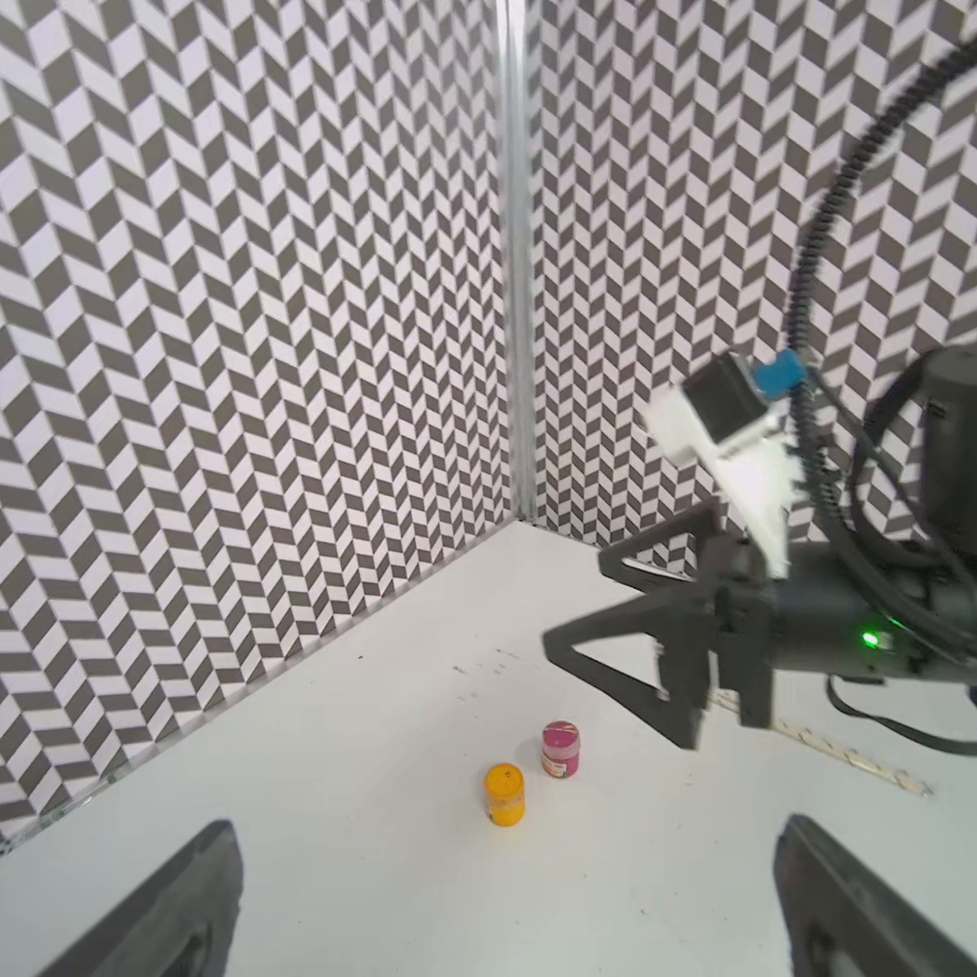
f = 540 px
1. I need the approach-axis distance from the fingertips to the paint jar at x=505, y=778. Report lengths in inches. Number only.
9.8
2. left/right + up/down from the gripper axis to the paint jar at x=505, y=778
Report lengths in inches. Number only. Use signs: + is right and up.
[0.8, -11.2]
